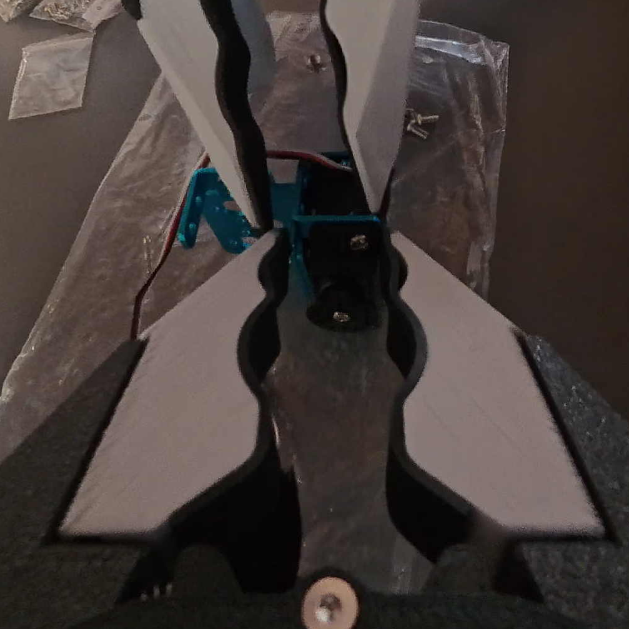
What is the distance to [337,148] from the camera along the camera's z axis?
221 millimetres

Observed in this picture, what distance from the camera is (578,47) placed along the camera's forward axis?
0.22 meters

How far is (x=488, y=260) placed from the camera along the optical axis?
188mm

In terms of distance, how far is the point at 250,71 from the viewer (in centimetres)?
15.9

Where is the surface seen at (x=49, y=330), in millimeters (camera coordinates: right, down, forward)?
(-106, 5, 209)

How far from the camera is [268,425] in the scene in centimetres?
7.9

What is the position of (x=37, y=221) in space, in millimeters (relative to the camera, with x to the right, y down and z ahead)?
(-125, -44, 233)

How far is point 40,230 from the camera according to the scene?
0.758 feet

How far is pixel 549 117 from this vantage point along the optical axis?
209mm

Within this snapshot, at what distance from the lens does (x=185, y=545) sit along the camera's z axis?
0.218 feet

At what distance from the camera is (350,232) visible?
0.14 meters
